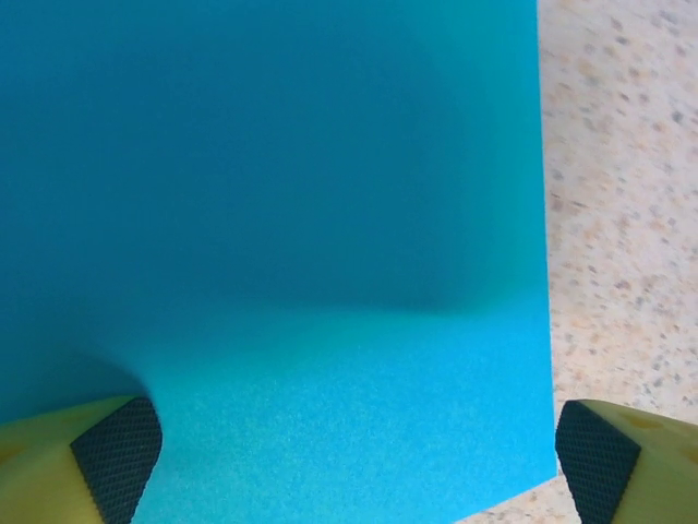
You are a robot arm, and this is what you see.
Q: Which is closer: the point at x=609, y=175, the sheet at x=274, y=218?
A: Looks like the sheet at x=274, y=218.
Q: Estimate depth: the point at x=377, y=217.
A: Looks like 10.0 centimetres.
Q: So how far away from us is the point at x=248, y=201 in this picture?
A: 9.0 centimetres from the camera.
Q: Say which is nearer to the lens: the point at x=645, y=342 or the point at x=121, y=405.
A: Pretty sure it's the point at x=121, y=405.
